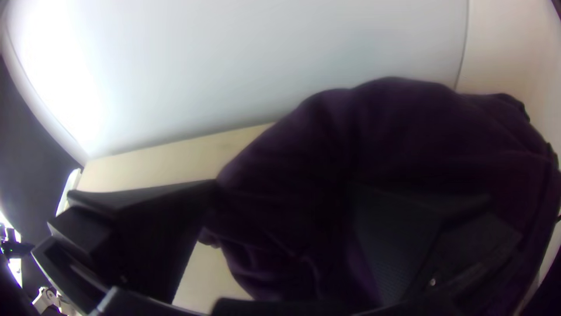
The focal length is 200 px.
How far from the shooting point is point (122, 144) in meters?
0.659

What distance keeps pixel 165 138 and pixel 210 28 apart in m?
0.424

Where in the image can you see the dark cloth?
[403, 129]

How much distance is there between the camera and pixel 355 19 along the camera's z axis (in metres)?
0.321

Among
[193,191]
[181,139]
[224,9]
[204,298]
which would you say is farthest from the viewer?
[181,139]

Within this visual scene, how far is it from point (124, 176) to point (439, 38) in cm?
90.1

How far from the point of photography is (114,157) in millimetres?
531

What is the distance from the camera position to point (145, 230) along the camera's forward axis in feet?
0.157

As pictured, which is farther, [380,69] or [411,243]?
[380,69]

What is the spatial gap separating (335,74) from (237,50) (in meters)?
0.213

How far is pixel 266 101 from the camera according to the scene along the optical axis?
47.6 centimetres

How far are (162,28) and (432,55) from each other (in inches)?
24.33

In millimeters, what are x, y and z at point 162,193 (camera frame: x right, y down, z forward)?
(-43, 21, 61)

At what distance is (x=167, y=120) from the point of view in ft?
1.773

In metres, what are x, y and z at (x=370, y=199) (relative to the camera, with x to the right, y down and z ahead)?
(0.037, 0.027, 0.075)

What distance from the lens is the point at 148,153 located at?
1.544 feet

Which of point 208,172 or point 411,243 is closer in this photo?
point 411,243

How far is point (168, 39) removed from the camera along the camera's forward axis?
13.92 inches
